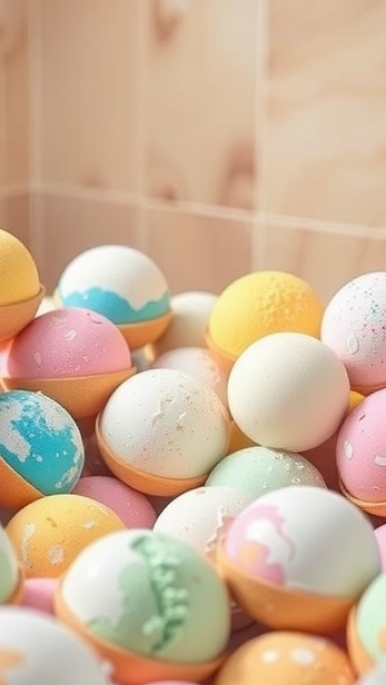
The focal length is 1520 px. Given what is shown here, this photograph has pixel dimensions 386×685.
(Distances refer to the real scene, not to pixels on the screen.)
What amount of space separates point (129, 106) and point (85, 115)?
0.06m

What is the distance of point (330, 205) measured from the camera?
1.40m

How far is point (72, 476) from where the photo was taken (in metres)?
0.88

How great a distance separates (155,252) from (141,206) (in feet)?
0.16

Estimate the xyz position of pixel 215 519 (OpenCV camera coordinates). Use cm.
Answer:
(1, 10, 82)

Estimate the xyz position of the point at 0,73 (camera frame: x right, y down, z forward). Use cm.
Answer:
(-19, -27, 154)

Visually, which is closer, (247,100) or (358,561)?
(358,561)

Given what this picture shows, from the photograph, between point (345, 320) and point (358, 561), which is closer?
point (358, 561)

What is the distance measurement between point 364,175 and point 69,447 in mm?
586

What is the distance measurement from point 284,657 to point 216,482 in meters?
0.21

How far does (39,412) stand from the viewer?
2.88ft

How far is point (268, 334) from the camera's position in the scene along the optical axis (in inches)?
38.2

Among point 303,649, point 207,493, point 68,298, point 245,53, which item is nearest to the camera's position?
point 303,649

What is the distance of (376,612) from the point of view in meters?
0.67

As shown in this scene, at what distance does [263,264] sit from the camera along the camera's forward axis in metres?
1.46

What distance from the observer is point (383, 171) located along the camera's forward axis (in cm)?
136

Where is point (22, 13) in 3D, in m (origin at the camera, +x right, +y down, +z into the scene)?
(-0.17, -0.33, 1.55)

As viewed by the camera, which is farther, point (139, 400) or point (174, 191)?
point (174, 191)

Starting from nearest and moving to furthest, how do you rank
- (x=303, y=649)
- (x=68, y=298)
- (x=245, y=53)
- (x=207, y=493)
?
1. (x=303, y=649)
2. (x=207, y=493)
3. (x=68, y=298)
4. (x=245, y=53)

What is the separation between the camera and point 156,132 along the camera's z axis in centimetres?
150

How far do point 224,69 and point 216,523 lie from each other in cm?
72

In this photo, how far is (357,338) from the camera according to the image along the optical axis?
92 centimetres

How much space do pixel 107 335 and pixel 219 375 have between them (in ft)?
0.28
